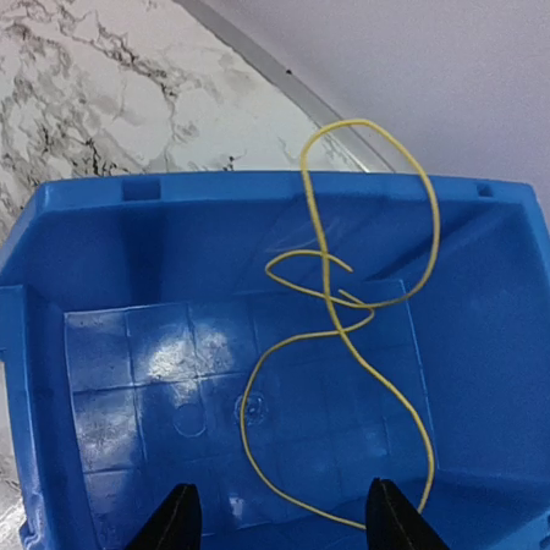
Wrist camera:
i need the depth for the blue bin seen at (139, 311)
Use centimeters. 21.3 centimeters.
State the lateral offset of the blue bin seen at (139, 311) with respect to the gripper tips. Use centimeters. Left by 7.4 centimeters.
